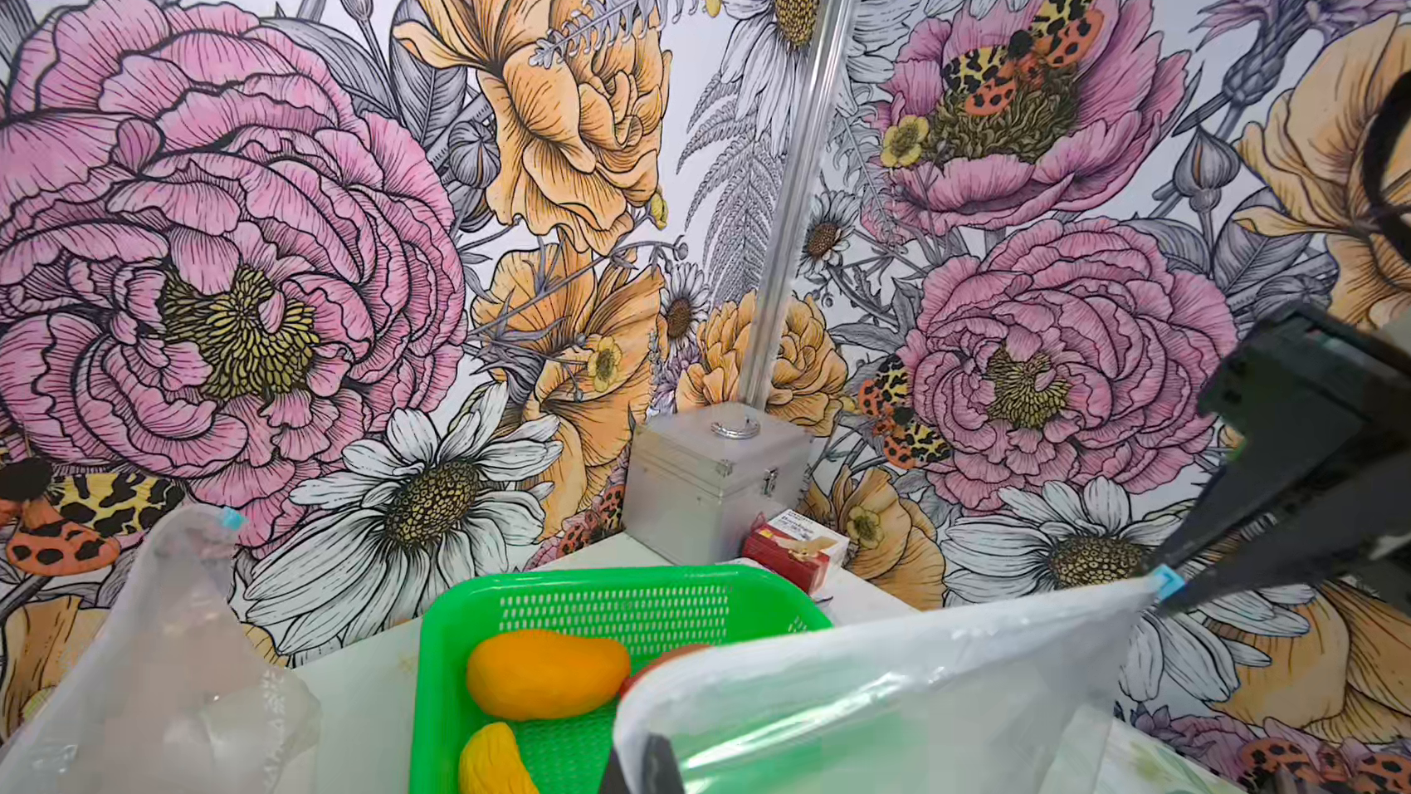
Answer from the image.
For this image, determine the depth of the green basket. (in cm) Format: JSON
Answer:
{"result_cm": 58.1}
What is the longest measurement of the yellow mango at 538,674, in cm? Format: JSON
Answer:
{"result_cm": 14.4}
Tell me how far into the scene the yellow mango at 538,674 sits, measured from the camera. (in cm) Format: JSON
Answer:
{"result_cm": 48.3}
